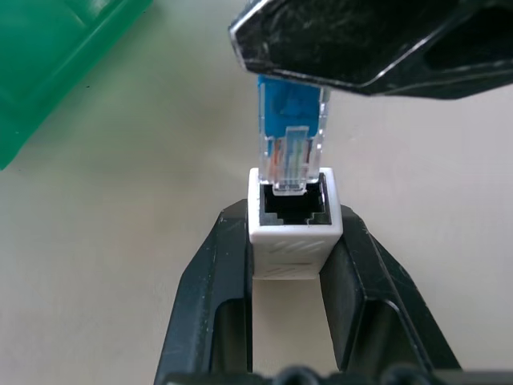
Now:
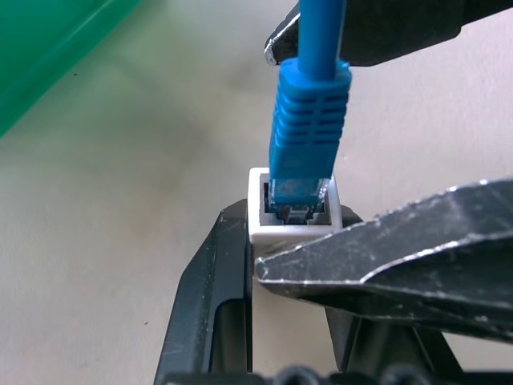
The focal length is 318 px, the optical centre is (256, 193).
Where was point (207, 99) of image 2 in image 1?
[216, 97]
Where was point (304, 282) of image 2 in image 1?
moved
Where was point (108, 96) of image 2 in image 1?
[119, 102]
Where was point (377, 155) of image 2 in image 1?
[391, 135]
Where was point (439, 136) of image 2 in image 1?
[450, 112]
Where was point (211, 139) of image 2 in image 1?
[224, 135]
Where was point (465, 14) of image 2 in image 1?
out of view
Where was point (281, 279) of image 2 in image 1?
moved
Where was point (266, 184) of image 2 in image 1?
on the gripper
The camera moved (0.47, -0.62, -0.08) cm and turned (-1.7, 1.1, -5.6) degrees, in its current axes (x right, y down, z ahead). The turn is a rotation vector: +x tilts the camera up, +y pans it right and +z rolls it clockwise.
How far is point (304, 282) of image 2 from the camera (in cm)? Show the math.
In image 1: it moved, so can't triangulate
Depth ≈ 5.6 cm
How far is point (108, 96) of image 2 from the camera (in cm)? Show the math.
In image 1: (119, 102)
Lens distortion: small
Without the rotation = (119, 102) rotated by (1.7, -1.1, 5.6) degrees = (121, 77)
Parallax in y = 77 − 96 = -19 px
Pixels from centre = 77 − 193 = -116 px
Depth = (focal length × move down − pixels from centre × move ahead) / parallax = (318 × (-0.62) − (-116) × (-0.08)) / (-19) = (-197.16 − 9.28) / (-19) = -206.44 / (-19) = 10.9 cm
